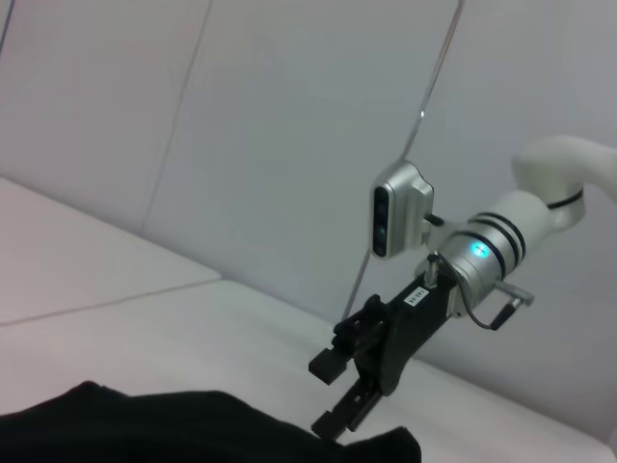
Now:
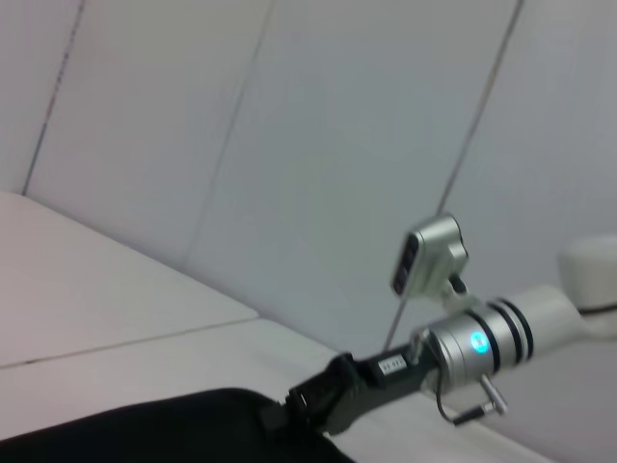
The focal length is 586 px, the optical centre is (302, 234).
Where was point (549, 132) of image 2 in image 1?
[509, 80]
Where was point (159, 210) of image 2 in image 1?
[113, 173]
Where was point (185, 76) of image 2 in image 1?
[133, 30]
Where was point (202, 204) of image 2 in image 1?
[159, 166]
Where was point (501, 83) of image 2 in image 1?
[461, 30]
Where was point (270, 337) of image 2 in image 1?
[234, 298]
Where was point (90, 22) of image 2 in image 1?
out of view
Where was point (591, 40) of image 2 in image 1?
out of view
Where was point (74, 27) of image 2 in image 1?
out of view
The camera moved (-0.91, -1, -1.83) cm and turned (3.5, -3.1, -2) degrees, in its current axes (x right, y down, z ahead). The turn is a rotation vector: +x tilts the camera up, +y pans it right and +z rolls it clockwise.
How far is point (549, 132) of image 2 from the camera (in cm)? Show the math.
Match in image 1: (509, 80)
Lens distortion: small
With the camera's turn undone = (509, 80) rotated by (-3.5, 3.1, 2) degrees = (547, 123)
Shift in y = 123 − 132 = -9 px, too small to triangulate
Depth ≈ 81.8 cm
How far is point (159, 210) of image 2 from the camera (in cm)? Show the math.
Match in image 1: (113, 173)
Lens distortion: small
With the camera's turn undone = (113, 173) rotated by (-3.5, 3.1, 2) degrees = (150, 204)
Shift in x = 150 − 159 = -9 px, too small to triangulate
Depth ≈ 102.9 cm
